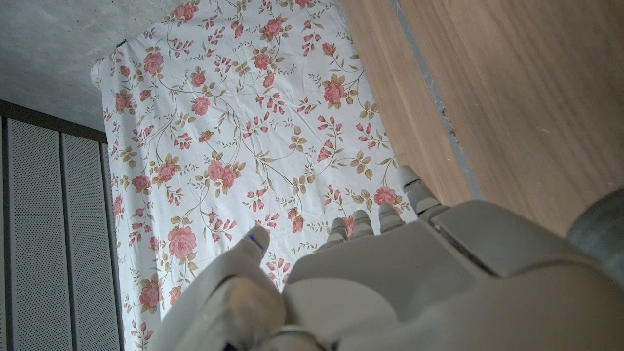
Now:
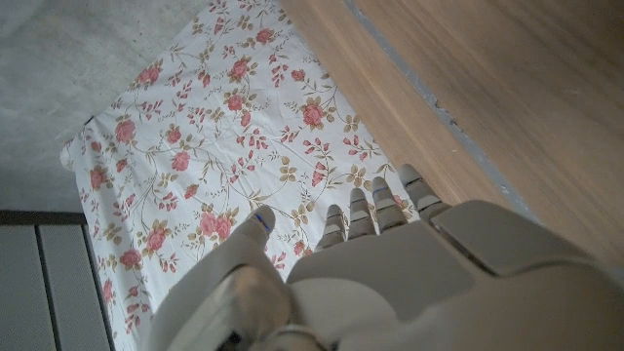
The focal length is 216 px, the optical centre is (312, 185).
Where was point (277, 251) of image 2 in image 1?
[272, 211]
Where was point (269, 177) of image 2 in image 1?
[279, 142]
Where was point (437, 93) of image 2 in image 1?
[440, 100]
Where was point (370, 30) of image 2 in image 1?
[400, 26]
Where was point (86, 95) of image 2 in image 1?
[121, 16]
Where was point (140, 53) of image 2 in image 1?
out of view
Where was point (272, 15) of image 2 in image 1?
out of view
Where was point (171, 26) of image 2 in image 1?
out of view
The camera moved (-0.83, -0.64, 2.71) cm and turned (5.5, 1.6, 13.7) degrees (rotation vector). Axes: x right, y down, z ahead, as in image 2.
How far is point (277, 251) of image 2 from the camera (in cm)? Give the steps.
Same point in image 1: (272, 211)
Lens distortion: small
Without the rotation = (272, 211) rotated by (-5.5, -1.6, -13.7) degrees = (275, 242)
Disparity in y = 242 − 251 = -9 px, too small to triangulate
Estimated depth ≈ 48.0 cm
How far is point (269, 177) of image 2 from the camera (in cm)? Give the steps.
Same point in image 1: (279, 142)
Lens distortion: small
Without the rotation = (279, 142) rotated by (-5.5, -1.6, -13.7) degrees = (267, 172)
Disparity in y = 172 − 177 = -5 px, too small to triangulate
Estimated depth ≈ 51.1 cm
